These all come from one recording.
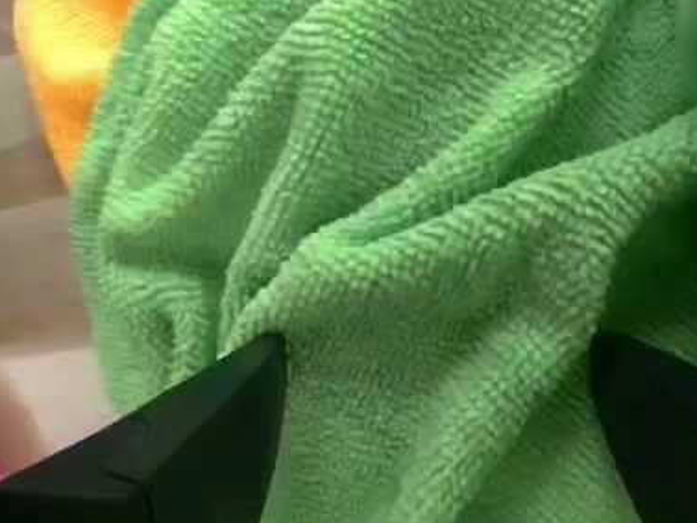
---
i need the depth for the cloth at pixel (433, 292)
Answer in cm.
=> ~9.7 cm
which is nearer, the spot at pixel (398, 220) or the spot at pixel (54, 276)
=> the spot at pixel (398, 220)
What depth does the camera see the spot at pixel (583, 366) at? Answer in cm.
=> ~10.3 cm
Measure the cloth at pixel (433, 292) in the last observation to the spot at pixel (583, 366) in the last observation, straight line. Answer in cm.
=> ~3.1 cm
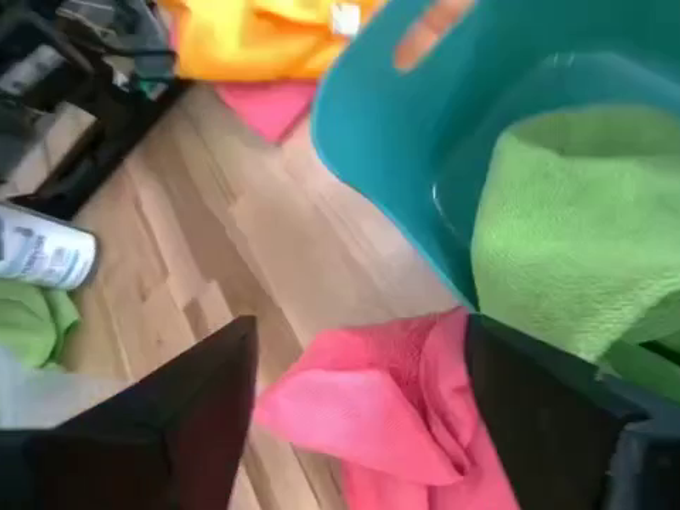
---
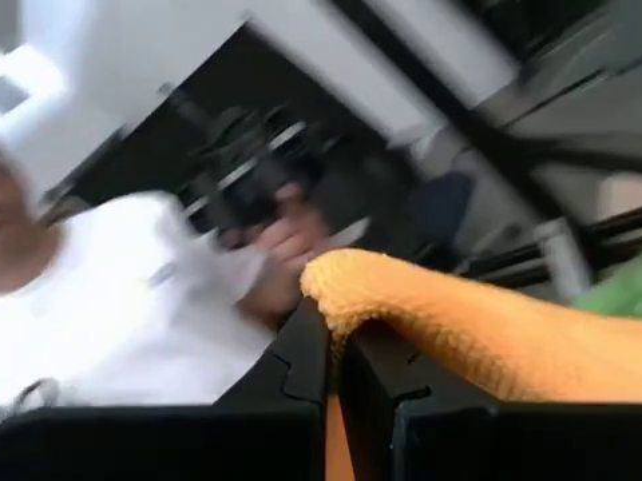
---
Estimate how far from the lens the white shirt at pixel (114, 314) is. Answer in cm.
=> ~46.3 cm
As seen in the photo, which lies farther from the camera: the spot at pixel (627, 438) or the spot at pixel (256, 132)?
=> the spot at pixel (256, 132)
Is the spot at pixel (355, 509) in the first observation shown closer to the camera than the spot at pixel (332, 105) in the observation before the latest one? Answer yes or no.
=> yes
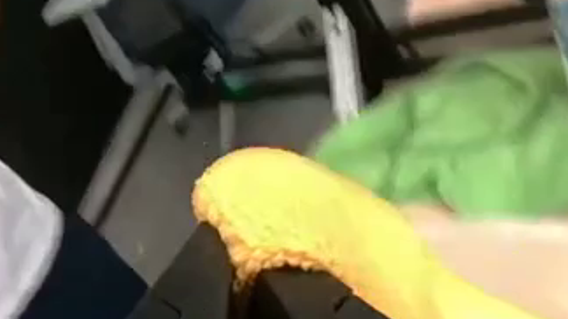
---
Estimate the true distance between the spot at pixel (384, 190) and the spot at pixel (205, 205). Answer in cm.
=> ~44.2 cm
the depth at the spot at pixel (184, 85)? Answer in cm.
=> ~76.4 cm
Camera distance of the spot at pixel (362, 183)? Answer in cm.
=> ~53.0 cm
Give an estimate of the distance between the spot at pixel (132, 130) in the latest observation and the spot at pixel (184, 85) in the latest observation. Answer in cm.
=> ~187.0 cm
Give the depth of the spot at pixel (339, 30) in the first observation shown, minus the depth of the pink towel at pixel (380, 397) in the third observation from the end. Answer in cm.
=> -15.3 cm
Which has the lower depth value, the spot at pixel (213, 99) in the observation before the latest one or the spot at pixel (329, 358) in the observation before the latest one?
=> the spot at pixel (329, 358) in the observation before the latest one
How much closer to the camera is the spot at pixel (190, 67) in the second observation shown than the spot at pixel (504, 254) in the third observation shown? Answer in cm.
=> 36.9 cm
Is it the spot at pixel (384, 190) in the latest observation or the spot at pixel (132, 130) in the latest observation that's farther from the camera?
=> the spot at pixel (132, 130) in the latest observation
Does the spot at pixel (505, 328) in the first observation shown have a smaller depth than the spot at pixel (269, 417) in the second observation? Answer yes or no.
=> yes
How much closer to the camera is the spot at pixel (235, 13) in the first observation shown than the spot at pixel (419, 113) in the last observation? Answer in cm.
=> 43.8 cm
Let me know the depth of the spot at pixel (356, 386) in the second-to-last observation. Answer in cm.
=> ~8.2 cm
